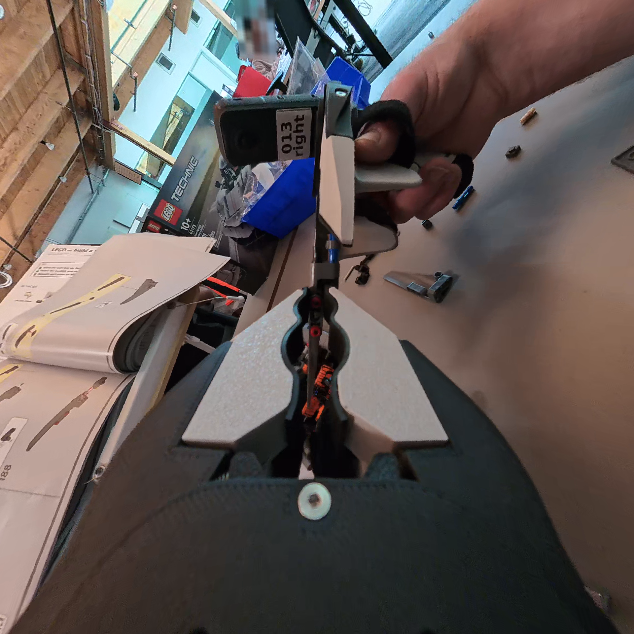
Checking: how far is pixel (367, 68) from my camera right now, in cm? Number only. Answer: 272.6
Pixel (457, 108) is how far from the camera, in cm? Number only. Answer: 18.5
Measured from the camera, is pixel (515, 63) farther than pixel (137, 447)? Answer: yes
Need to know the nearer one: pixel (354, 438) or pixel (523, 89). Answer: pixel (354, 438)
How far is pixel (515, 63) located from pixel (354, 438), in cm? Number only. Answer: 25.1
